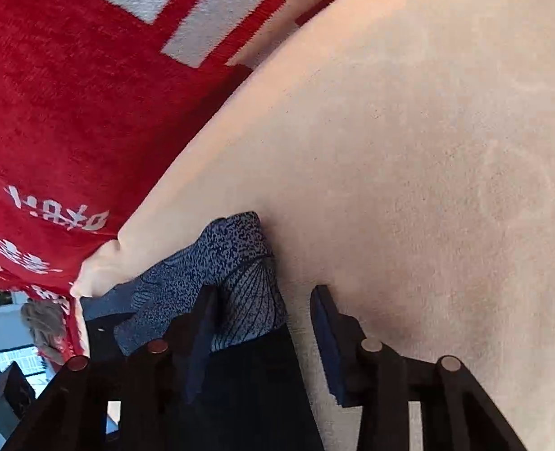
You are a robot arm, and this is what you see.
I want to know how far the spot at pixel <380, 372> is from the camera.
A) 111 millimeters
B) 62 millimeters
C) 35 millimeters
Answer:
B
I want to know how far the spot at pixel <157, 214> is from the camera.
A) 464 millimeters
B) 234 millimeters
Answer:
B
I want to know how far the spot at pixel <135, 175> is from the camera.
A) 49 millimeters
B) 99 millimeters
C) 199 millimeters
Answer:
C
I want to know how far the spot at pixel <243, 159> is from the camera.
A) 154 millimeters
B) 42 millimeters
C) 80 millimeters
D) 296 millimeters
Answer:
A
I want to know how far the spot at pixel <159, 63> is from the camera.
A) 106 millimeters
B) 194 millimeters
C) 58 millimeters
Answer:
A
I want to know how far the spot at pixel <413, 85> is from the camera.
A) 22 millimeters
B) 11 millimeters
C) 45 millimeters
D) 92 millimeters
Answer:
D
